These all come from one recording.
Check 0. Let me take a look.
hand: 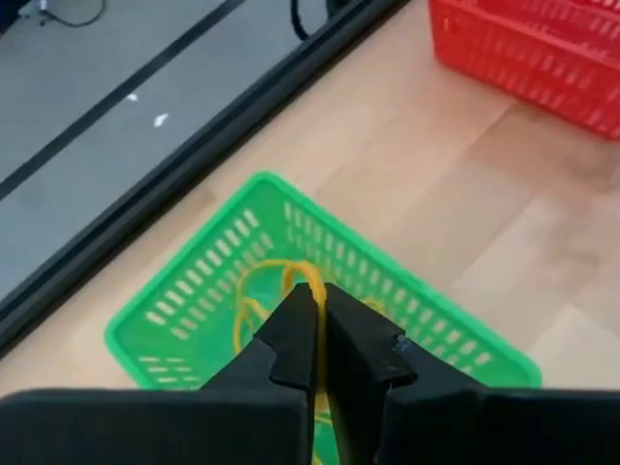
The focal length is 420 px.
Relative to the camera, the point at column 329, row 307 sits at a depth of 3.5 inches.
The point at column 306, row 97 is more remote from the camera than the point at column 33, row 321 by 2.0 inches.
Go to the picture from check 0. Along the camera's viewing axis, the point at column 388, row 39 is 12.2 inches out.
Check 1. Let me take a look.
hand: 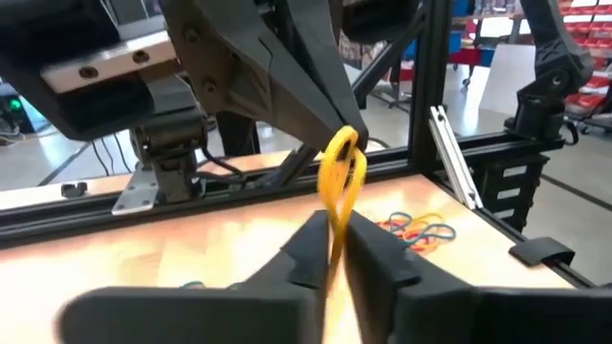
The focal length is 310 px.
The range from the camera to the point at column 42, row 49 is 4.4 inches.
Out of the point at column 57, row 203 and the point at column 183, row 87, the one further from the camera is the point at column 57, row 203.
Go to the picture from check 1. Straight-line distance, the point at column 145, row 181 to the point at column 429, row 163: 16.8 inches.
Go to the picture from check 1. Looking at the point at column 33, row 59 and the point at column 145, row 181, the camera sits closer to the point at column 33, row 59.
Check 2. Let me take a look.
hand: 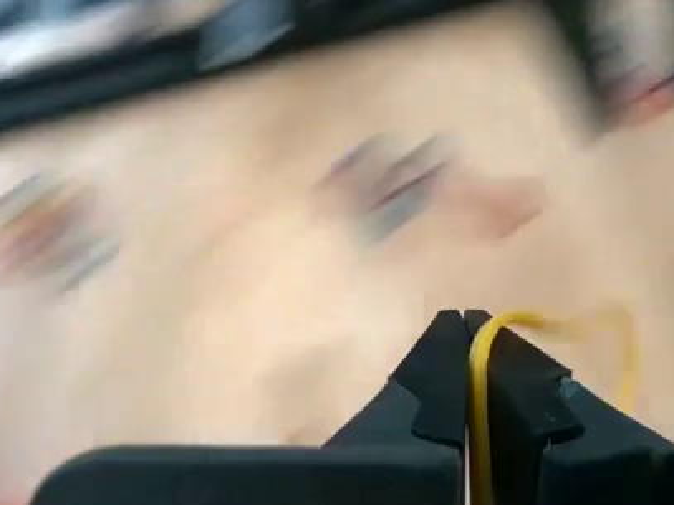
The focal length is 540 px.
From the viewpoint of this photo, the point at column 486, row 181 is 13.5 inches away.
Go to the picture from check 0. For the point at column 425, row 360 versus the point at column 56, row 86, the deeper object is the point at column 56, row 86.
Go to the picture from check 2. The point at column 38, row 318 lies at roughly 15.1 inches from the camera.
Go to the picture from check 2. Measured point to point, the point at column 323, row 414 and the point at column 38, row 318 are 8.5 inches apart.
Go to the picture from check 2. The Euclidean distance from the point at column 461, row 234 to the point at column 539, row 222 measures 1.9 inches.
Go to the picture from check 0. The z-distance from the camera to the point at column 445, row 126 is 10.8 inches.
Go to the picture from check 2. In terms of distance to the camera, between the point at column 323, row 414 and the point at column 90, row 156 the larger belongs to the point at column 90, row 156.
